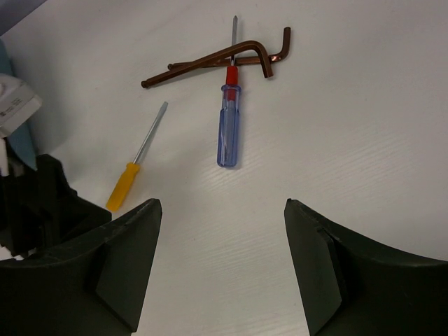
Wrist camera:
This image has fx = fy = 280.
To measure how far the yellow screwdriver near (122, 187) is from the gripper, holding the tape's zero end at the yellow screwdriver near (122, 187), which way would the tape run as seen from the camera, right or left?
A: right
B: left
Answer:
A
Reading the picture like a line of English text, which of the blue screwdriver near (229, 133) or the yellow screwdriver near (122, 187) would you reach last?
A: the yellow screwdriver
B: the blue screwdriver
Answer:
B
